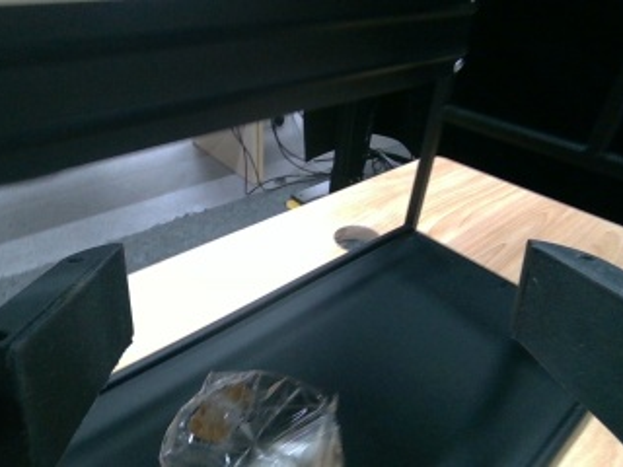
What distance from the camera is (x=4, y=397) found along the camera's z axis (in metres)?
0.057

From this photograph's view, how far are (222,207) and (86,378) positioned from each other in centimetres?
176.4

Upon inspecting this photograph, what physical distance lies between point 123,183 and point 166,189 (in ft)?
0.715

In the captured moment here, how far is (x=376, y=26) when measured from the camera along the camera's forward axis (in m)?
0.267

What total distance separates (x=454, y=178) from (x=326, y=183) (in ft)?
4.604

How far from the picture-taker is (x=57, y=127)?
18.4 centimetres

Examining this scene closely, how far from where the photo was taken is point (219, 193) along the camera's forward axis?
1890 millimetres

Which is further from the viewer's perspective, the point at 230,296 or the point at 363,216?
the point at 363,216

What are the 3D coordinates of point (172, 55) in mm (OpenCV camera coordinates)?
(-67, -86, 199)

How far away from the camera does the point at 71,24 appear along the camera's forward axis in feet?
0.554

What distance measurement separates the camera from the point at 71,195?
1.793 metres

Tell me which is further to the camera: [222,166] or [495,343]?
[222,166]

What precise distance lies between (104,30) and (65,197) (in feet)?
6.153

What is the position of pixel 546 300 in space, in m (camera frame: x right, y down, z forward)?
(0.048, 0.014, 0.090)

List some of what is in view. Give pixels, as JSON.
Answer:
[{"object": "clear-topped jar", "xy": [254, 429]}]

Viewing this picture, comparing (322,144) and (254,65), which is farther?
(322,144)

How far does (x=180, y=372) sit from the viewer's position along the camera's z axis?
30.9 cm

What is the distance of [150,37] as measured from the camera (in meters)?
0.190
